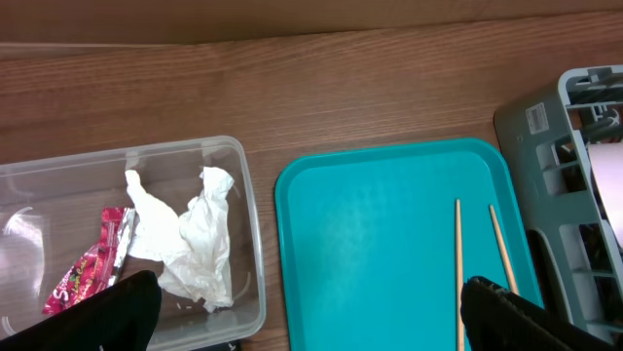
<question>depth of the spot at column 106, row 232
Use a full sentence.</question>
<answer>The z-distance from the camera to the spot at column 106, row 232 is 33.0 cm.</answer>
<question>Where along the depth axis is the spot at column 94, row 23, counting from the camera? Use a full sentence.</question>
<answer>The distance from the camera to the spot at column 94, row 23 is 38.2 cm.</answer>
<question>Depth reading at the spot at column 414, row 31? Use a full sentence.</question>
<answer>The camera depth at the spot at column 414, row 31 is 46.6 cm.</answer>
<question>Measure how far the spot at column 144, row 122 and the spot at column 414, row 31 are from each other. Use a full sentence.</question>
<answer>Measured in 3D, the distance from the spot at column 144, row 122 to the spot at column 414, row 31 is 39.9 cm.</answer>
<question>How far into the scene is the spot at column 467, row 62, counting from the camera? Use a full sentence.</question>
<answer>Measured from the camera, the spot at column 467, row 62 is 46.3 cm away.</answer>
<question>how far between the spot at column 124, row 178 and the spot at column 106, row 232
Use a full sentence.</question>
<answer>A straight line from the spot at column 124, row 178 to the spot at column 106, row 232 would be 6.3 cm long.</answer>
